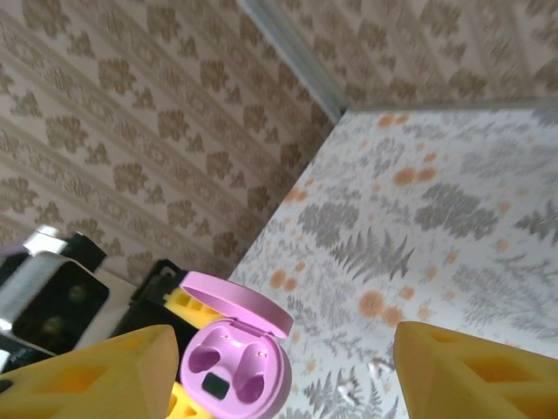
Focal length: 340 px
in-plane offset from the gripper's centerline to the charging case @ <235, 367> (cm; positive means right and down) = -2.2, 5.9
